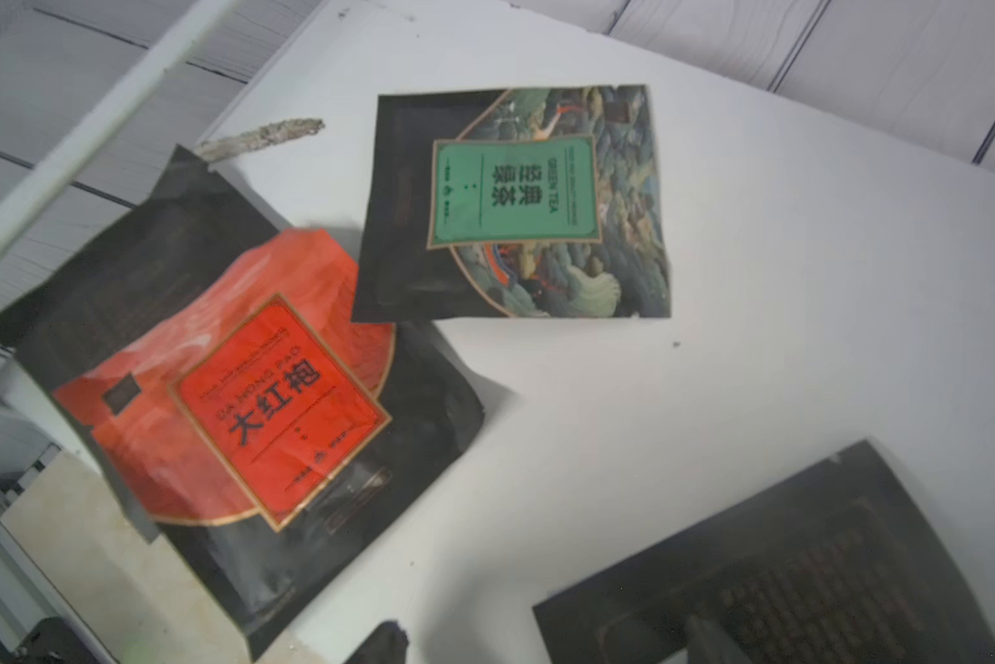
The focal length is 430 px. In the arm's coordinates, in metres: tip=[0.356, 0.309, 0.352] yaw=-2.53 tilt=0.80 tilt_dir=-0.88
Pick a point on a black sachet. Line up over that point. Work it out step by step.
Black sachet: pixel (843, 573)
Where the gripper would land: (553, 625)
Offset right in the image ≈ 0.066 m
Offset up in the image ≈ 0.011 m
Image right, in the arm's axes = (cos(yaw), sin(yaw)) = (cos(-2.53), sin(-2.53)) = (-0.819, -0.574)
Image up, in the arm's axes = (-sin(yaw), cos(yaw)) = (0.574, -0.819)
Move = offset right × image right + offset up × image up = 0.066 × (-0.819, -0.574) + 0.011 × (0.574, -0.819) = (-0.048, -0.047) m
Target = tip + move = (0.356, 0.309) + (-0.048, -0.047) = (0.308, 0.262) m
Length of the move = √((-0.048)² + (-0.047)²) = 0.067 m
Lined up to begin with (within 0.02 m)? 0.067 ≥ 0.02, so no
